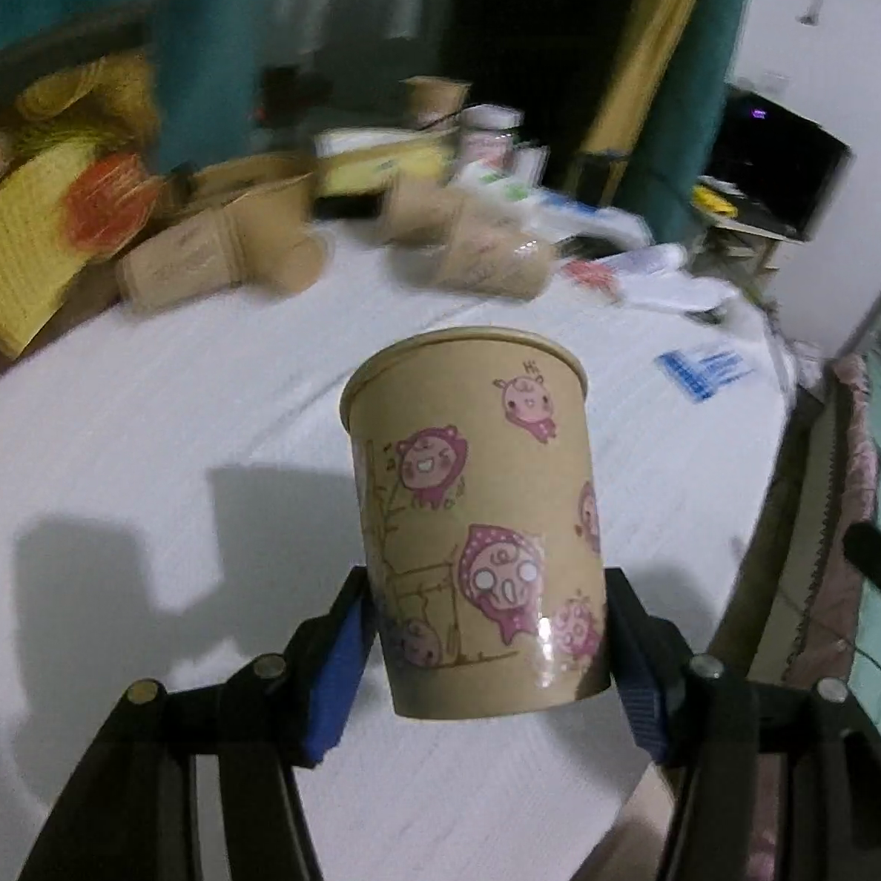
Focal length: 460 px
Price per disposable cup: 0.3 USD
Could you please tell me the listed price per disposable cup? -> The listed price is 0.3 USD per disposable cup.
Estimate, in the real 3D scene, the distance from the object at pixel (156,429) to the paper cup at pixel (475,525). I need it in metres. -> ~0.235 m
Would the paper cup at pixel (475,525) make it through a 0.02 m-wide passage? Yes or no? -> No
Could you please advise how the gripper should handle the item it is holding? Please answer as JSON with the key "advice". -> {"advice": "Hold it by the sides with a light grip so the thin wall is not crushed, and set it down gently."}
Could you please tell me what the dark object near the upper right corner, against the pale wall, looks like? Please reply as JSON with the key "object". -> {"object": "a black screen, like a monitor or TV"}
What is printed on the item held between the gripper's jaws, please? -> Pink cartoon characters
